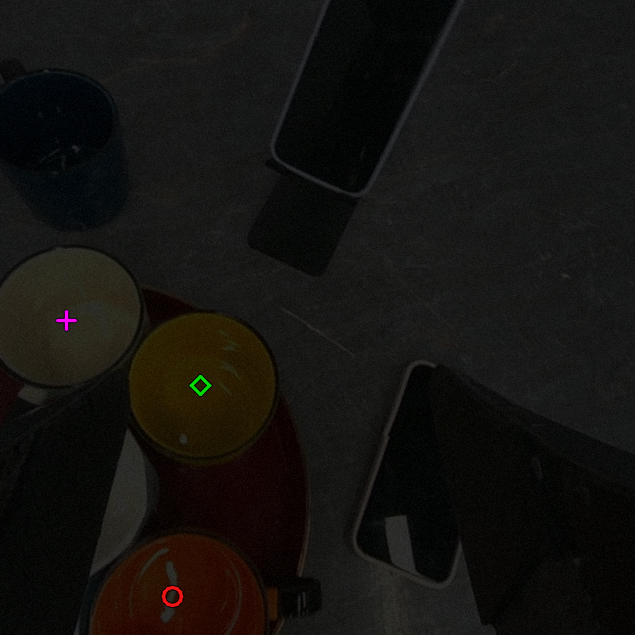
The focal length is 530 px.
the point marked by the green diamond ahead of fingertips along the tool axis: 0.122 meters
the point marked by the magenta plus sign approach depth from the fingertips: 0.150 meters
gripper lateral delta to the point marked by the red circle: left by 0.056 meters
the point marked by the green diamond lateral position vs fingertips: left by 0.059 meters
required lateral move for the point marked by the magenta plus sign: left
